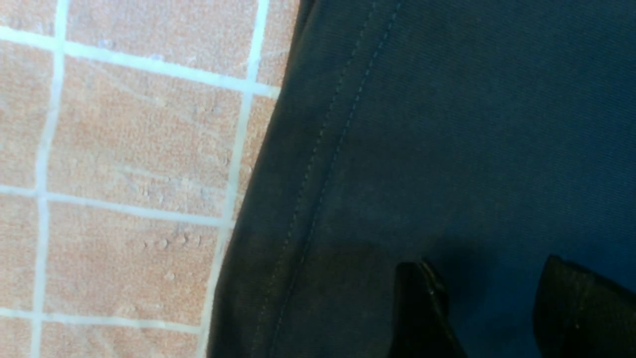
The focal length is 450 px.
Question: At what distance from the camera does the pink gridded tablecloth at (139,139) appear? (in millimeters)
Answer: 124 millimeters

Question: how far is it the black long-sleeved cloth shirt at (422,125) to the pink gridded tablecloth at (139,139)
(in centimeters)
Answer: 8.1 centimeters

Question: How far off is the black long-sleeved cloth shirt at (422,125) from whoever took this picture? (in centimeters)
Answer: 13.3 centimeters

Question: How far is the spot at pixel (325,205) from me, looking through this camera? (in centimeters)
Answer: 13.6 centimeters

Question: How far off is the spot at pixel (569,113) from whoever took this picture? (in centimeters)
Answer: 13.8 centimeters

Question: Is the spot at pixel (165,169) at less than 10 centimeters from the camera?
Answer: no

